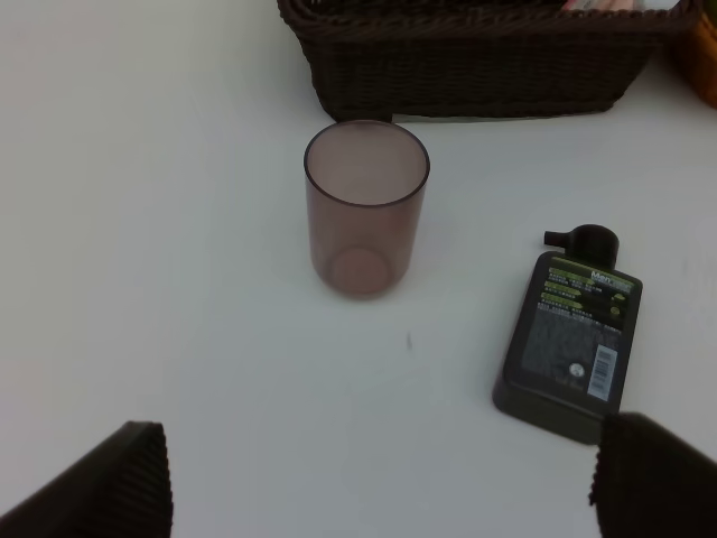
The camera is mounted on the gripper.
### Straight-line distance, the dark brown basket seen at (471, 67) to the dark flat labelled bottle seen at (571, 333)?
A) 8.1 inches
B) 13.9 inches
A

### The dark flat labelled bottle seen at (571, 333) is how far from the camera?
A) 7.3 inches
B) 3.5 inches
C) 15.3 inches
C

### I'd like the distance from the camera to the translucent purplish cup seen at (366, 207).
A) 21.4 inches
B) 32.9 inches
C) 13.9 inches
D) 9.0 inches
C

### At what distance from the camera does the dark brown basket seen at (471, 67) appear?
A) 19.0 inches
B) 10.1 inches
A

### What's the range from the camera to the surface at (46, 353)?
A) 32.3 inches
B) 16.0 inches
B

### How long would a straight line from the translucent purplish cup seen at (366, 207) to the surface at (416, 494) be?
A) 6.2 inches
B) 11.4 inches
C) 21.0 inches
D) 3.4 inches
A

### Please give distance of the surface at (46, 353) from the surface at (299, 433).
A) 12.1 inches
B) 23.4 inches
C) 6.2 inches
C

